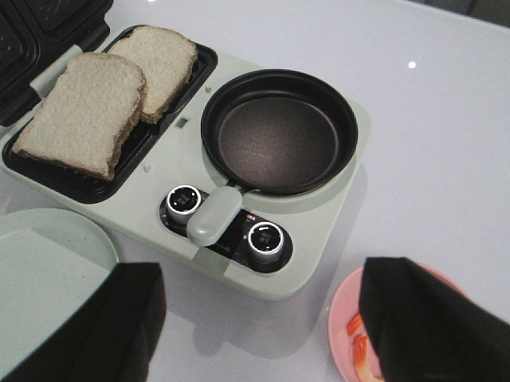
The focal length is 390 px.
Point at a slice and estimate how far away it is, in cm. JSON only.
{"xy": [89, 113], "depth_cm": 40.2}
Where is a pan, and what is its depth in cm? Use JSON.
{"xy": [280, 129], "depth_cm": 43.5}
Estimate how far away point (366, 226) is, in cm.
43.9
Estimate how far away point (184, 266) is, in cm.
40.8
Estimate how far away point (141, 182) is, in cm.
39.0
